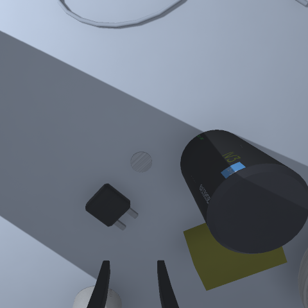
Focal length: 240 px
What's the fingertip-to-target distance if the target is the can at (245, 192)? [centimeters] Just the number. 8.8
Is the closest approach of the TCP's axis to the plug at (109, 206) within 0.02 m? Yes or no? no
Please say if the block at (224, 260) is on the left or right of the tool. right
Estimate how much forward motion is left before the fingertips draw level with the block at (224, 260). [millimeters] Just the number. 83
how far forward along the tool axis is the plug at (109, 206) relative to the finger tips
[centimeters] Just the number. 12.2
